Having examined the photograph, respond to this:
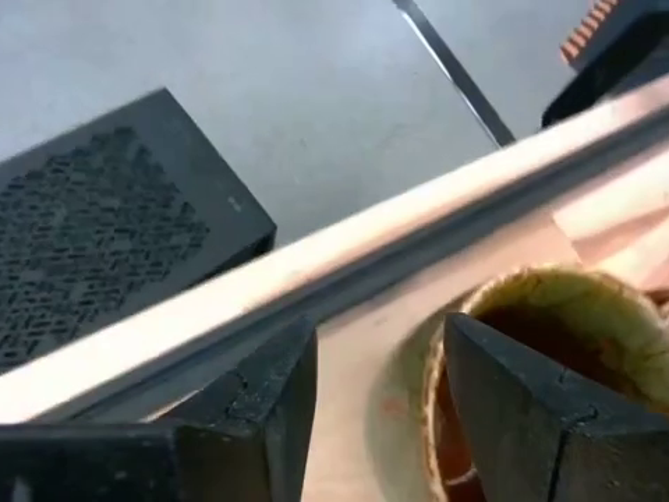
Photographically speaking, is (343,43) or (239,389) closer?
(239,389)

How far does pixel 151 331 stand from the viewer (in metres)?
0.22

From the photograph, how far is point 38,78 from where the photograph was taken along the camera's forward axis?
124.3 centimetres

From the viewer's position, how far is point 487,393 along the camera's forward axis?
8.1 centimetres

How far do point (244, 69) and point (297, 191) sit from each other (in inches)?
17.64

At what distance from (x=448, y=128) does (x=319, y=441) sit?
1.36 metres

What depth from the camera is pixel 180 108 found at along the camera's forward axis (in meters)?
0.59

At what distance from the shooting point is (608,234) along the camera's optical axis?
30.7 centimetres

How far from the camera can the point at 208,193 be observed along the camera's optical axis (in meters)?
0.55

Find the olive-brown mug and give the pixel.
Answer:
[588,335]

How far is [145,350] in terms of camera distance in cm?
21.5

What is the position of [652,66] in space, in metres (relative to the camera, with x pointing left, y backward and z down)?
(-0.276, -0.383, -0.160)

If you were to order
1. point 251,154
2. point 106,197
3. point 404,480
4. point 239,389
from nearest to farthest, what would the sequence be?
point 239,389 < point 404,480 < point 106,197 < point 251,154

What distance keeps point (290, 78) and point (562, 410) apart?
146.2 cm

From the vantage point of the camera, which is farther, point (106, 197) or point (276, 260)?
point (106, 197)

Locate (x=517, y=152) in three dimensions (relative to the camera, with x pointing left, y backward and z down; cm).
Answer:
(-12.6, -30.8, -6.8)

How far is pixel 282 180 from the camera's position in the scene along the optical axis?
1258 millimetres

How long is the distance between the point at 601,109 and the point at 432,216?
0.18 meters
